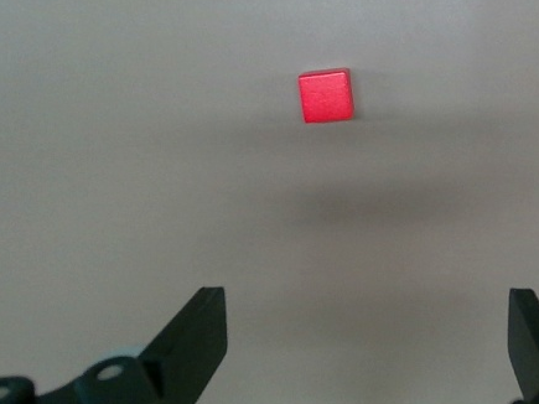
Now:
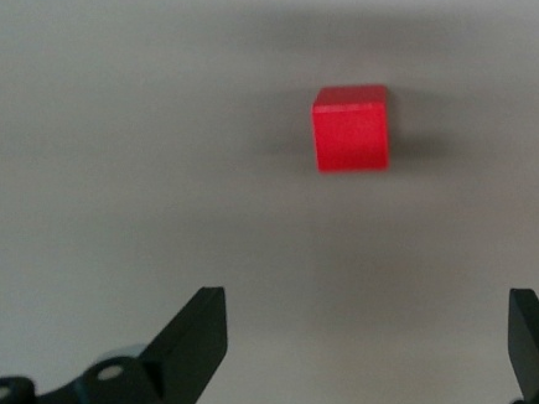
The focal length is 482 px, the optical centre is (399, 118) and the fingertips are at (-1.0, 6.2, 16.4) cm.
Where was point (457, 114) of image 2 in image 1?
[402, 85]
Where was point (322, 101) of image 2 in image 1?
[304, 75]
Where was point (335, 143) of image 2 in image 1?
[315, 100]
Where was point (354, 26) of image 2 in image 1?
[324, 29]
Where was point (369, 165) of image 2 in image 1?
[341, 116]
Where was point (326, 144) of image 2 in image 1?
[309, 101]
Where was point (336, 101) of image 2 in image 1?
[314, 74]
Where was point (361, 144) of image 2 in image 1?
[334, 100]
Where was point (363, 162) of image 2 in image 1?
[336, 114]
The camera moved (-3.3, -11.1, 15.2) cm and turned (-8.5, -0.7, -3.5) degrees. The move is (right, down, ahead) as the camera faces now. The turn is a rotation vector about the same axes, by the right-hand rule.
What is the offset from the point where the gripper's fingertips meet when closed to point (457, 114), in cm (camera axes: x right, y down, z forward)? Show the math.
In image 1: (402, 85)
Lens distortion: small
Without the rotation = (402, 85) rotated by (8.5, 0.7, 3.5) degrees = (412, 12)
Parallax in y = 12 - 114 = -102 px
Pixels from centre = 12 - 118 = -106 px
Depth = (focal length * move down - pixels from centre * move ahead) / parallax = (482 * (-11.1) - (-106) * 15.2) / (-102) = (-5350.2 - (-1611.2)) / (-102) = -3739 / (-102) = 36.7 cm
Right of the camera = (x - centre x) * depth / focal length = (457 - 399) * 36.7 / 482 = 4.4 cm
Down from the camera = (y - centre y) * depth / focal length = (114 - 118) * 36.7 / 482 = -0.3 cm
Offset = (right, down, depth) - fingertips = (4.4, -0.3, 36.7) - (-1.0, 6.2, 16.4) = (5.4, -6.5, 20.3) cm
Is that point where the fingertips would close? no
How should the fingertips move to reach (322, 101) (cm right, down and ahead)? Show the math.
In image 1: (304, 75)
Lens distortion: small
Without the rotation = (304, 75) rotated by (8.5, 0.7, 3.5) degrees = (313, -4)
Parallax in y = -4 - 101 = -105 px
Pixels from centre = -4 - 118 = -122 px
Depth = (focal length * move down - pixels from centre * move ahead) / parallax = (482 * (-11.1) - (-122) * 15.2) / (-105) = (-5350.2 - (-1854.4)) / (-105) = -3495.8 / (-105) = 33.3 cm
Right of the camera = (x - centre x) * depth / focal length = (322 - 399) * 33.3 / 482 = -5.3 cm
Down from the camera = (y - centre y) * depth / focal length = (101 - 118) * 33.3 / 482 = -1.2 cm
Offset = (right, down, depth) - fingertips = (-5.3, -1.2, 33.3) - (-1.0, 6.2, 16.4) = (-4.3, -7.4, 16.9) cm
Is that point where the fingertips would close? no
